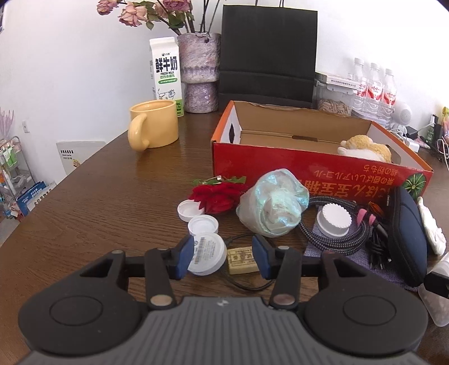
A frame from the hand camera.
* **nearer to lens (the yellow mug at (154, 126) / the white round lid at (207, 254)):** white round lid
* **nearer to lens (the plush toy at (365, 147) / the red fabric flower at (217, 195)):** red fabric flower
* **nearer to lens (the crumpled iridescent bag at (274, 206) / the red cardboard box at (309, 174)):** crumpled iridescent bag
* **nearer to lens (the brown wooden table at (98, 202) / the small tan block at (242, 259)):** small tan block
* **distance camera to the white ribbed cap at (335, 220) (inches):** 8
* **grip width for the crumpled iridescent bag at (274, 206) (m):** 0.06
